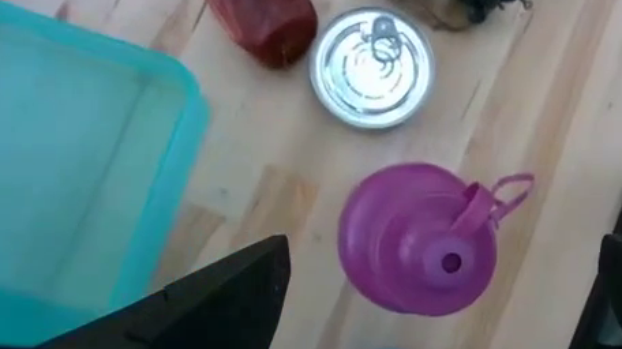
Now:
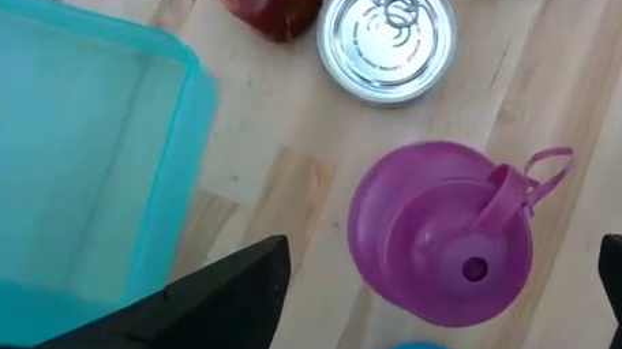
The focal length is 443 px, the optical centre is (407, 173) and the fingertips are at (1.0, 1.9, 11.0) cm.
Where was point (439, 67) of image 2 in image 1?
[418, 98]
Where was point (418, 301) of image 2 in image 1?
[404, 293]
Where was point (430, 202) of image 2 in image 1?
[415, 211]
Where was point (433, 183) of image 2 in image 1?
[417, 196]
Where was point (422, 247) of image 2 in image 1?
[408, 246]
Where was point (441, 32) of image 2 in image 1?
[421, 67]
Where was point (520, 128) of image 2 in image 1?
[488, 156]
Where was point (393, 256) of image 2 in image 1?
[383, 253]
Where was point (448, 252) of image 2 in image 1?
[429, 250]
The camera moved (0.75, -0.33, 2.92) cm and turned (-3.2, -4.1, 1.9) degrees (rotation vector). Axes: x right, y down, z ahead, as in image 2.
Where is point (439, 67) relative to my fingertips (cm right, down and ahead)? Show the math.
Same point in image 1: (418, 98)
Lens distortion: small
Without the rotation = (418, 98) rotated by (3.2, 4.1, -1.9) degrees = (447, 71)
Parallax in x = 447 − 439 = 8 px, too small to triangulate
Estimated depth ≈ 27.6 cm
Right of the camera = (x − centre x) × depth / focal length = (439 − 407) × 27.6 / 443 = 2.0 cm
Down from the camera = (y − centre y) × depth / focal length = (67 − 173) × 27.6 / 443 = -6.6 cm
Offset = (right, down, depth) − fingertips = (2.0, -6.6, 27.6) − (1.0, 1.9, 11.0) = (1.0, -8.5, 16.6) cm
If I closed now, would that point be between the fingertips? no
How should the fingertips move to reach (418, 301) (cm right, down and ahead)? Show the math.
Same point in image 1: (404, 293)
Lens distortion: small
Without the rotation = (404, 293) rotated by (3.2, 4.1, -1.9) degrees = (439, 267)
Parallax in y = 267 − 301 = -34 px
Pixels from centre = 267 − 173 = 94 px
Depth = (focal length × move down − pixels from centre × move ahead) / parallax = (443 × (-0.33) − 94 × 2.92) / (-34) = (-146.19 − 274.48) / (-34) = -420.67 / (-34) = 12.4 cm
Right of the camera = (x − centre x) × depth / focal length = (418 − 407) × 12.4 / 443 = 0.3 cm
Down from the camera = (y − centre y) × depth / focal length = (301 − 173) × 12.4 / 443 = 3.6 cm
Offset = (right, down, depth) − fingertips = (0.3, 3.6, 12.4) − (1.0, 1.9, 11.0) = (-0.7, 1.7, 1.4) cm
If I closed now, would that point be between the fingertips? no
